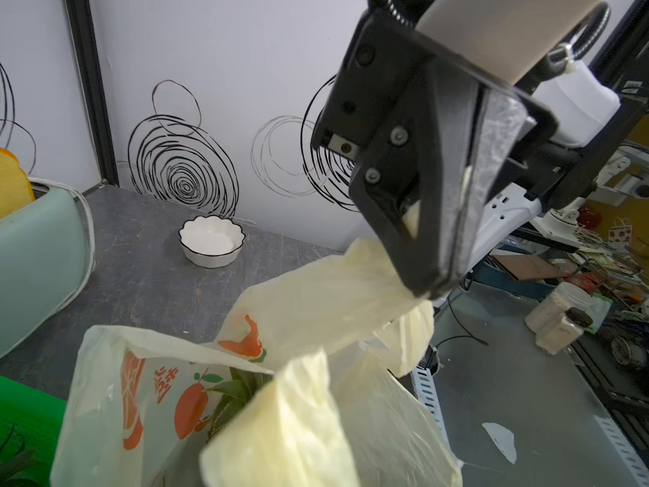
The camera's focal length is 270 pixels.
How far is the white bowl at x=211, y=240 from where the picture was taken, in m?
It's roughly 0.613 m from the lens.
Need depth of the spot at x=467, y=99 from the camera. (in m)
Looks like 0.105 m.
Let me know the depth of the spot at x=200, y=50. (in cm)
Close to 56.9 cm.
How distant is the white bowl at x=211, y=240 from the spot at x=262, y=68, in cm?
Around 37.3 cm.
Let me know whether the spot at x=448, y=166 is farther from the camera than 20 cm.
No
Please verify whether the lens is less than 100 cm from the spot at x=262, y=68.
Yes
